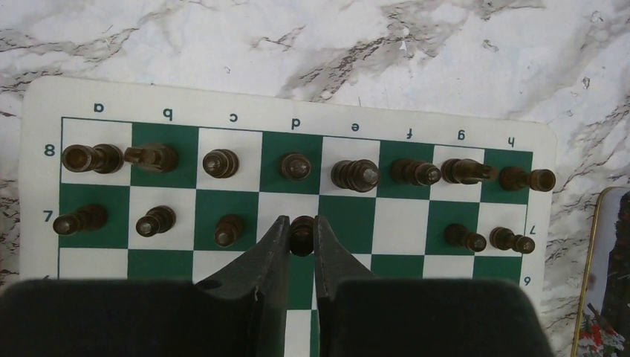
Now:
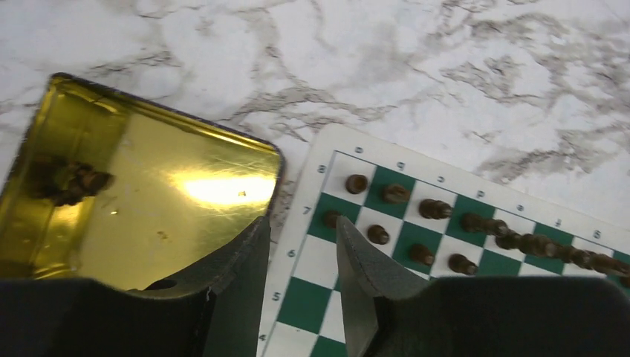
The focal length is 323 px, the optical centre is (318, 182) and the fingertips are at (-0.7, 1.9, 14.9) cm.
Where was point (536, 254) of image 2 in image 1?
[364, 187]
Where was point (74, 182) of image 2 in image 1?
out of view
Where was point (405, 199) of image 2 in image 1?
[176, 162]
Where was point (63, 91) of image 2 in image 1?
out of view
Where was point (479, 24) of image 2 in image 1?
out of view
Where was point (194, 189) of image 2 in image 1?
out of view
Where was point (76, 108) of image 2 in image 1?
out of view
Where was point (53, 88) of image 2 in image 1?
out of view
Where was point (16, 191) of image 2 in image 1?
out of view
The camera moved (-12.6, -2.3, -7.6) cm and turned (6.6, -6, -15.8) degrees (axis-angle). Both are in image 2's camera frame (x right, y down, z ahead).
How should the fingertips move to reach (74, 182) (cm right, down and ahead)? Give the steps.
Same point in image 1: out of view, so can't triangulate
Depth by eye: about 25.2 cm
Right of the camera: about -19.3 cm
Down from the camera: about 0.0 cm
From the fingertips = (right, down, depth) - fingertips = (-19.3, 0.0, 25.2) - (-0.7, 1.9, 14.9) = (-18.6, -1.9, 10.3) cm
If I closed now, would that point be between the fingertips? no
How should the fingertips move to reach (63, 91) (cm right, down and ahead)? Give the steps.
Same point in image 1: out of view, so can't triangulate
Depth by eye: about 22.3 cm
Right of the camera: about -17.8 cm
Down from the camera: about -6.4 cm
From the fingertips = (right, down, depth) - fingertips = (-17.8, -6.4, 22.3) - (-0.7, 1.9, 14.9) = (-17.1, -8.3, 7.4) cm
If I closed now, would that point be between the fingertips? no
